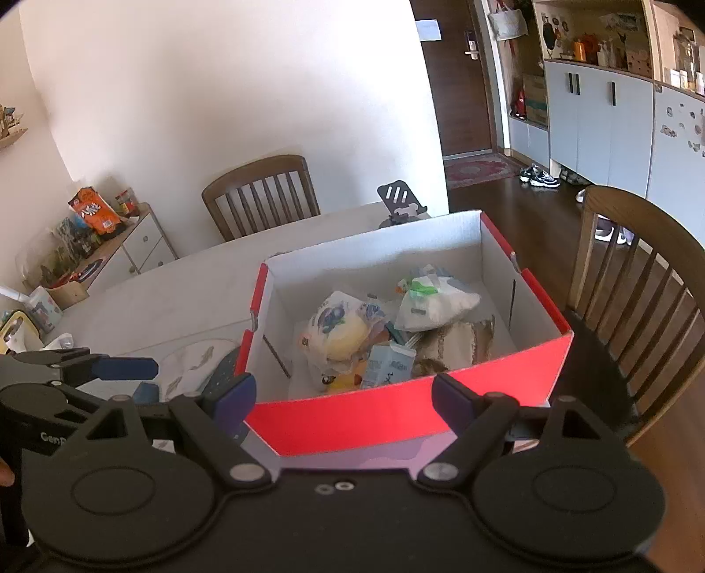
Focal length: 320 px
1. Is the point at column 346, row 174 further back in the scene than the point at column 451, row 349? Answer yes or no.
Yes
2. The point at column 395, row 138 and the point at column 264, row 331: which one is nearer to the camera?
I'd say the point at column 264, row 331.
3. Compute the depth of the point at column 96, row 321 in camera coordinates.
Its depth is about 65.4 cm.
